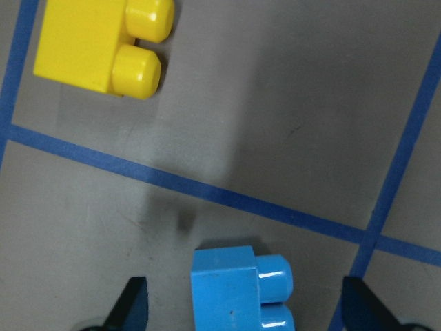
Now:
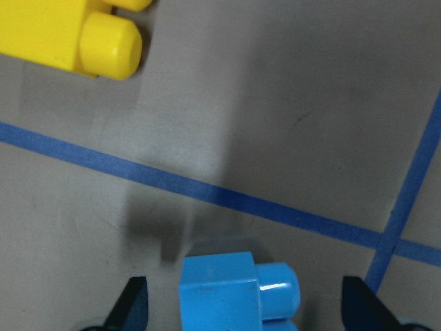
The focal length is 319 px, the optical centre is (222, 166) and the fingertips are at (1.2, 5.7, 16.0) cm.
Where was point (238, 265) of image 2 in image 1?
[240, 256]
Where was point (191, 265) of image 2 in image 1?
[201, 256]
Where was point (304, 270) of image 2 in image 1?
[298, 262]
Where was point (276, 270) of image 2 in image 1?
[273, 261]
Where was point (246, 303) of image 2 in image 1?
[247, 288]
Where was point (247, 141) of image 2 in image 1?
[249, 150]
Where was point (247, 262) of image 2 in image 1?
[248, 254]
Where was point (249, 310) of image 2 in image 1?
[250, 294]
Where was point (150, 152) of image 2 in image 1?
[166, 159]
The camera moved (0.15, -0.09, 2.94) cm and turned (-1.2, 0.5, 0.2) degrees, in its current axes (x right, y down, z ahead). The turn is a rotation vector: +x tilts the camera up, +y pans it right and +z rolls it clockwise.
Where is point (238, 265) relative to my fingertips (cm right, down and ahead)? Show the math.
Match in image 1: (240, 256)
Lens distortion: small
With the camera's turn undone = (240, 256) rotated by (1.2, -0.5, -0.2) degrees = (237, 249)
Parallax in y = 249 - 265 = -16 px
Pixels from centre = 249 - 166 = 83 px
Depth = (focal length * move down - pixels from centre * move ahead) / parallax = (319 * (-0.09) - 83 * 2.94) / (-16) = (-28.71 - 244.02) / (-16) = -272.73 / (-16) = 17.0 cm
Right of the camera = (x - centre x) * depth / focal length = (238 - 222) * 17.0 / 319 = 0.9 cm
Down from the camera = (y - centre y) * depth / focal length = (265 - 166) * 17.0 / 319 = 5.3 cm
Offset = (right, down, depth) - fingertips = (0.9, 5.3, 17.0) - (1.2, 5.7, 16.0) = (-0.3, -0.4, 1.0) cm
Between the fingers? maybe
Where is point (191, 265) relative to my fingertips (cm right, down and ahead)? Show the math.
Match in image 1: (201, 256)
Lens distortion: small
With the camera's turn undone = (201, 256) rotated by (1.2, -0.5, -0.2) degrees = (199, 249)
Parallax in y = 249 - 265 = -16 px
Pixels from centre = 249 - 166 = 83 px
Depth = (focal length * move down - pixels from centre * move ahead) / parallax = (319 * (-0.09) - 83 * 2.94) / (-16) = (-28.71 - 244.02) / (-16) = -272.73 / (-16) = 17.0 cm
Right of the camera = (x - centre x) * depth / focal length = (191 - 222) * 17.0 / 319 = -1.7 cm
Down from the camera = (y - centre y) * depth / focal length = (265 - 166) * 17.0 / 319 = 5.3 cm
Offset = (right, down, depth) - fingertips = (-1.7, 5.3, 17.0) - (1.2, 5.7, 16.0) = (-2.9, -0.4, 1.0) cm
Between the fingers? maybe
